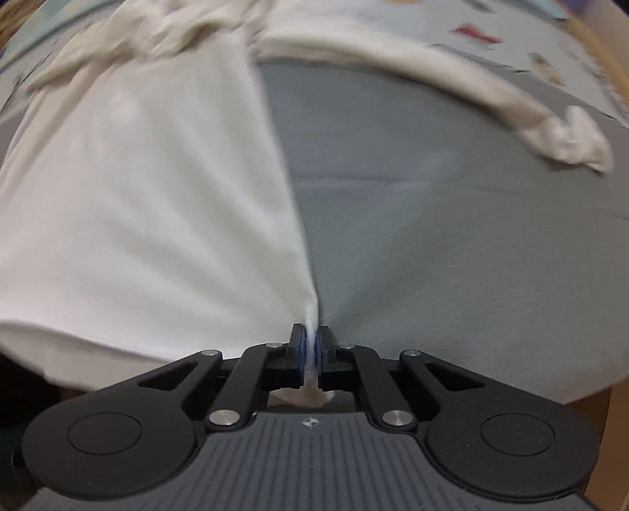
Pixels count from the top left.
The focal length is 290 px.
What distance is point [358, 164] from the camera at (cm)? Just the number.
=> 20.2
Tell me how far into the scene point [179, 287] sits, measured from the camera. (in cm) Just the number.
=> 16.1
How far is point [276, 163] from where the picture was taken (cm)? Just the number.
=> 19.9
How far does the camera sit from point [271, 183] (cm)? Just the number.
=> 18.6
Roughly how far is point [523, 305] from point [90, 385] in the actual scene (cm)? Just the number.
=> 30.2
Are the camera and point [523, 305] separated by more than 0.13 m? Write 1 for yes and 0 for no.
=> 1
